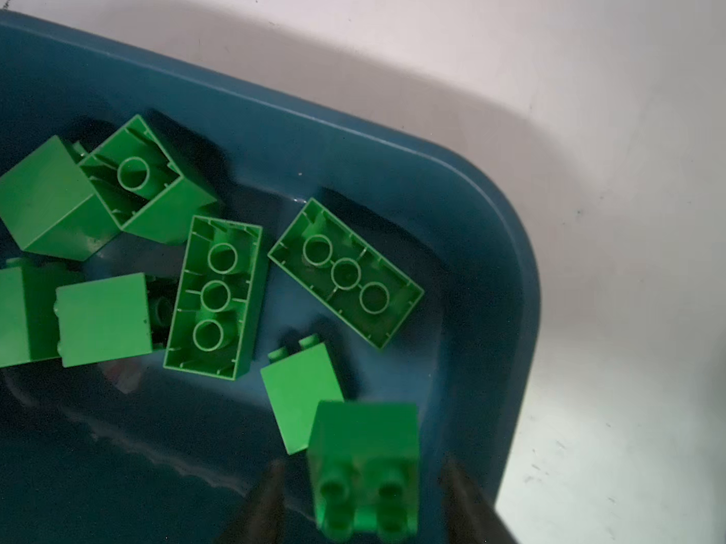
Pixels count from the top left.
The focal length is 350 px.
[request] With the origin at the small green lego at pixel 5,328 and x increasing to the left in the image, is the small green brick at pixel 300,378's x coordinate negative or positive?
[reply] negative
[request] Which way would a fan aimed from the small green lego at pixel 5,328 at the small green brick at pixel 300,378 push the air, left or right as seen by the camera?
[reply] right
